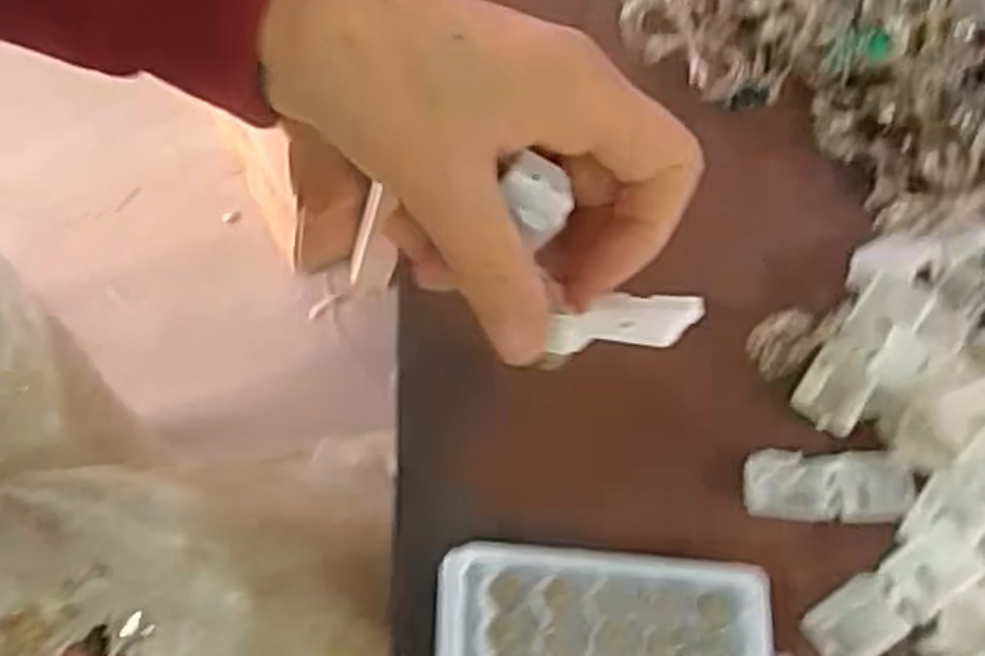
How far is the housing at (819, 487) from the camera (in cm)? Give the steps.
Edge pixels: (742, 486), (917, 488)
Physical size ≈ 5.7 cm
Apparent size = sqrt((917 - 742)^2 + (488 - 486)^2) = 175 px
Focal length ≈ 990 px
Depth = focal length * physical size / apparent size = 990 * 5.7 / 175 = 32.2 cm
